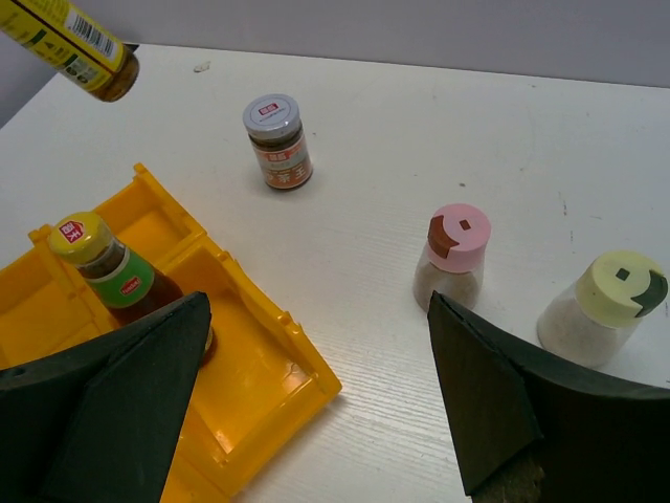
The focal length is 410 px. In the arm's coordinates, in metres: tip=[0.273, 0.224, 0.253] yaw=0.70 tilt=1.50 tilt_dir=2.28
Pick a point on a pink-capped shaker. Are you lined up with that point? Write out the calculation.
Pink-capped shaker: at (450, 269)
Where the gripper would land if lowered vertically: (365, 438)
Error right in the picture ~ 0.078 m
Error up in the picture ~ 0.108 m
Picture right, in the arm's axes = (cos(yaw), sin(yaw)) = (cos(0.70), sin(0.70)) = (0.765, 0.644)
Picture up, in the arm's axes = (-sin(yaw), cos(yaw)) = (-0.644, 0.765)
Move = error right * picture right + error up * picture up = 0.078 * (0.765, 0.644) + 0.108 * (-0.644, 0.765) = (-0.010, 0.133) m
Target = tip + move = (0.273, 0.224) + (-0.010, 0.133) = (0.263, 0.357) m
Length of the move = sqrt((-0.010)**2 + 0.133**2) = 0.133 m
Lined up (within 0.02 m)? 0.133 >= 0.02, so no
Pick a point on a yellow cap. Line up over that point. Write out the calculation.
Yellow cap: at (622, 287)
Where the gripper would land if lowered vertically: (365, 438)
Error right in the picture ~ 0.186 m
Error up in the picture ~ 0.070 m
Picture right, in the arm's axes = (cos(yaw), sin(yaw)) = (cos(0.70), sin(0.70)) = (0.765, 0.644)
Picture up, in the arm's axes = (-sin(yaw), cos(yaw)) = (-0.644, 0.765)
Move = error right * picture right + error up * picture up = 0.186 * (0.765, 0.644) + 0.070 * (-0.644, 0.765) = (0.097, 0.173) m
Target = tip + move = (0.273, 0.224) + (0.097, 0.173) = (0.370, 0.397) m
Length of the move = sqrt(0.097**2 + 0.173**2) = 0.198 m
Lined up before moving (within 0.02 m)? 0.198 >= 0.02, so no
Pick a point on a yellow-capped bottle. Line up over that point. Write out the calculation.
Yellow-capped bottle: at (52, 28)
Where the gripper would land if lowered vertically: (365, 438)
Error right in the picture ~ -0.165 m
Error up in the picture ~ 0.185 m
Picture right, in the arm's axes = (cos(yaw), sin(yaw)) = (cos(0.70), sin(0.70)) = (0.765, 0.644)
Picture up, in the arm's axes = (-sin(yaw), cos(yaw)) = (-0.644, 0.765)
Move = error right * picture right + error up * picture up = -0.165 * (0.765, 0.644) + 0.185 * (-0.644, 0.765) = (-0.245, 0.035) m
Target = tip + move = (0.273, 0.224) + (-0.245, 0.035) = (0.028, 0.259) m
Length of the move = sqrt((-0.245)**2 + 0.035**2) = 0.247 m
Lined up before moving (within 0.02 m)? 0.247 >= 0.02, so no
